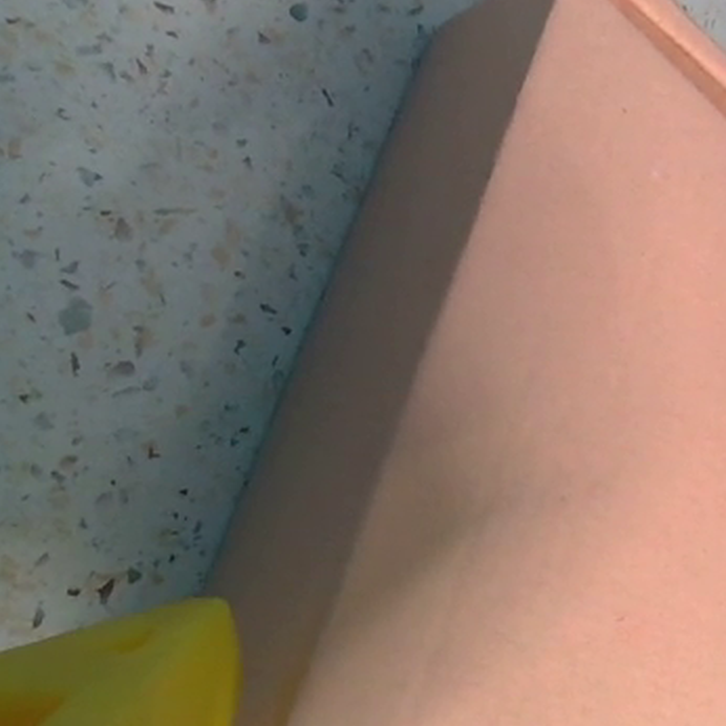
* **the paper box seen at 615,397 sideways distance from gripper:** 2 centimeters right
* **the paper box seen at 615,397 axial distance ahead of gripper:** 4 centimeters
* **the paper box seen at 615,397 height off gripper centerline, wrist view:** 1 centimeter up
